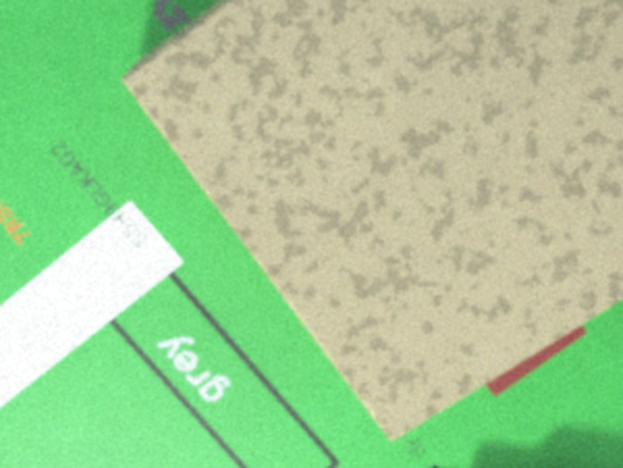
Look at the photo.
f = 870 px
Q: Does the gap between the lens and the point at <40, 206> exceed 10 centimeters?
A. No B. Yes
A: B
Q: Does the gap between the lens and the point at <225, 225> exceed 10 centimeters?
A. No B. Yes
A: B
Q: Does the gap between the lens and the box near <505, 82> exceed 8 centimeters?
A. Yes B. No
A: A
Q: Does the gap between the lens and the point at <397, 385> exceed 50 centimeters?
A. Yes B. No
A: B
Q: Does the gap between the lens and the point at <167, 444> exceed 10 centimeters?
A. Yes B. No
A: A
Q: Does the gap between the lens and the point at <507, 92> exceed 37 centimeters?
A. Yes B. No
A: B
